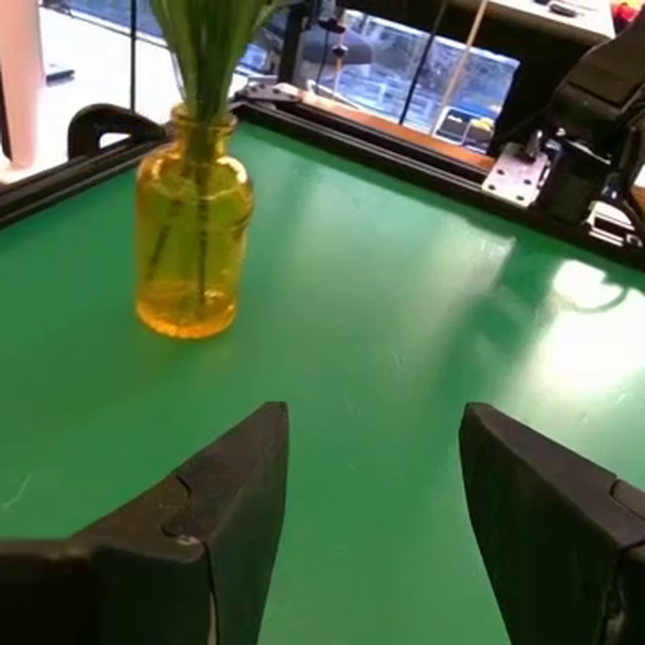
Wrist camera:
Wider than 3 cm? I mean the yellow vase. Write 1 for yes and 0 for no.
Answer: 1
